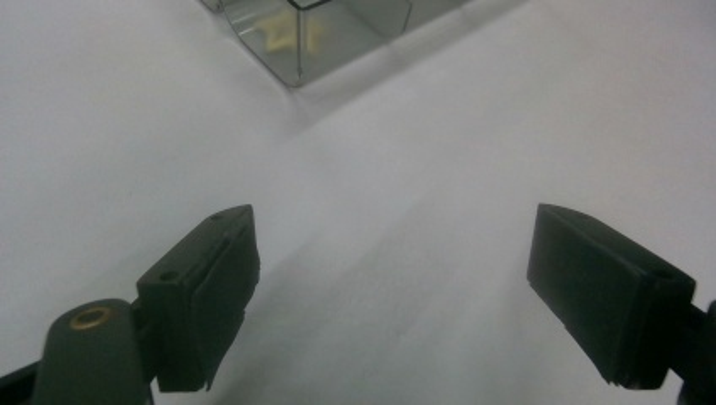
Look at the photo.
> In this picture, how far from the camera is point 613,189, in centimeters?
Maybe 16.4 centimeters.
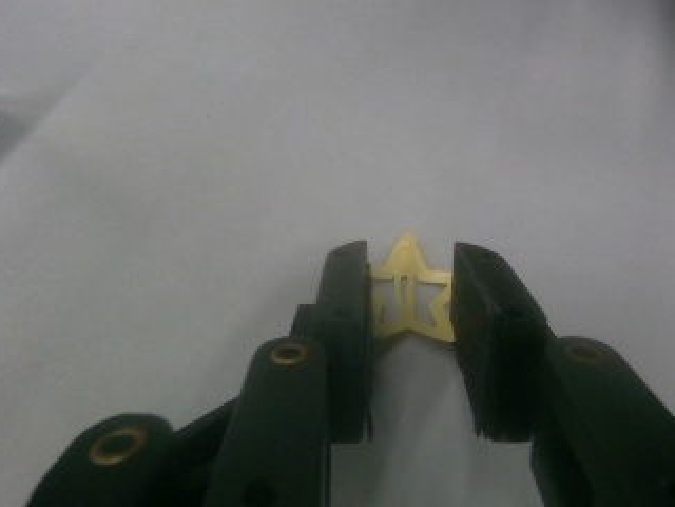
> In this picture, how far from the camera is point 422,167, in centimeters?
Maybe 13.5 centimeters.
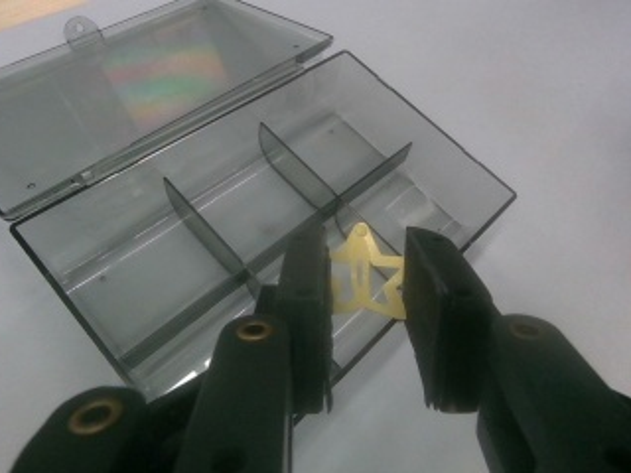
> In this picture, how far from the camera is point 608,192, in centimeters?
Maybe 28.3 centimeters.
